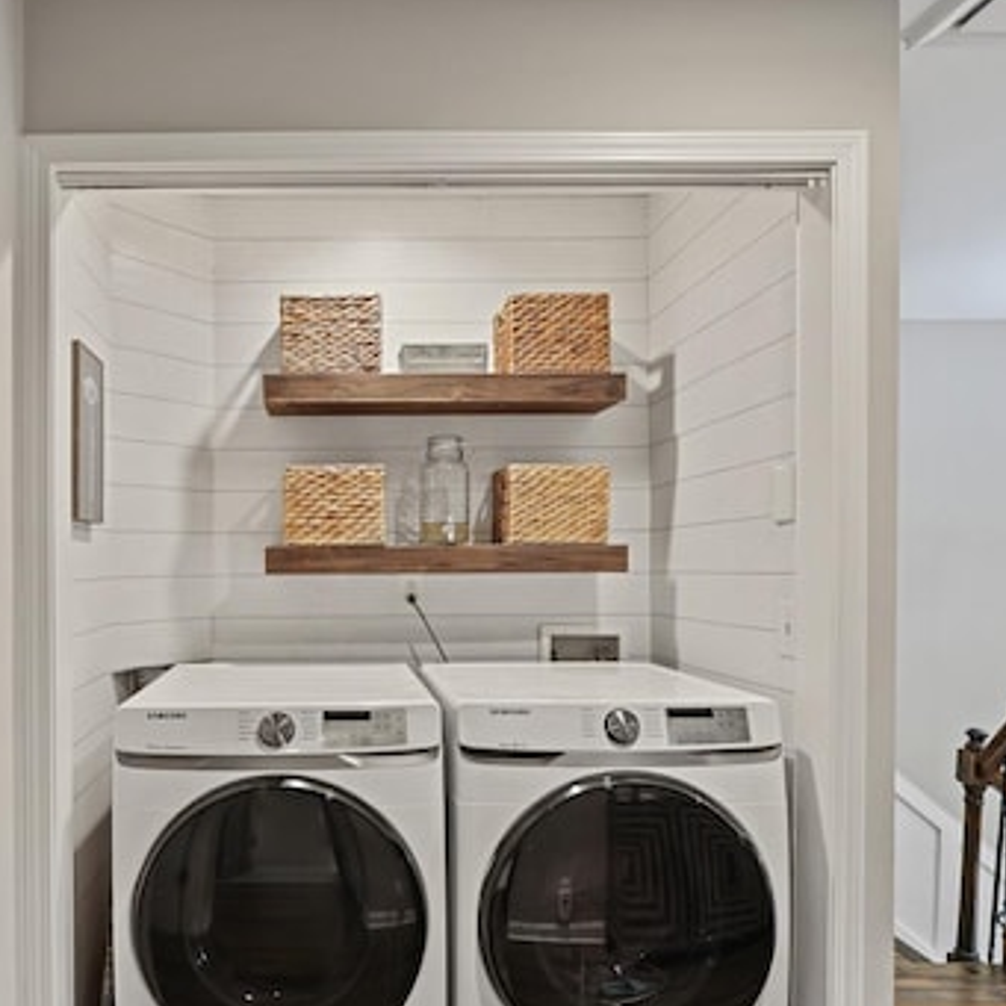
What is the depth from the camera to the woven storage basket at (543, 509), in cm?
325.4
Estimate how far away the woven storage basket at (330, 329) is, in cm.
323.4
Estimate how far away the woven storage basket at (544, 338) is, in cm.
321.9
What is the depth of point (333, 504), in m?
3.24
